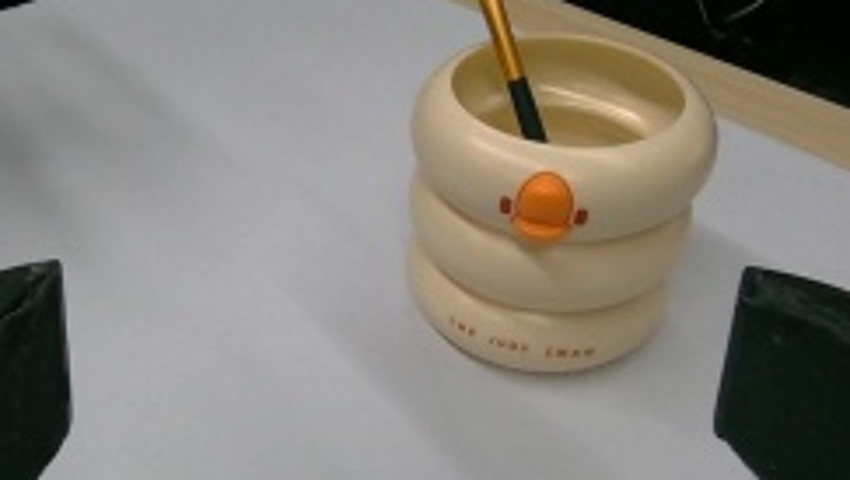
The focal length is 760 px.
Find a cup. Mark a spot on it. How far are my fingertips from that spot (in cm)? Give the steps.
Where the fingertips would meet: at (377, 282), depth ≈ 11.2 cm
Cup: at (550, 218), depth ≈ 23.1 cm
Ahead = object depth − fingertip depth = 23.1 − 11.2 = 11.9 cm
Right of the fingertips ≈ 6.2 cm
Down from the fingertips ≈ -1.2 cm
Straight-line distance = √(ahead² + right² + down²) = √(11.9² + 6.2² + (-1.2)²) = 13.5 cm
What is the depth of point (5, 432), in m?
0.07
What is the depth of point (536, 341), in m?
0.27
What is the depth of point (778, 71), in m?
1.60
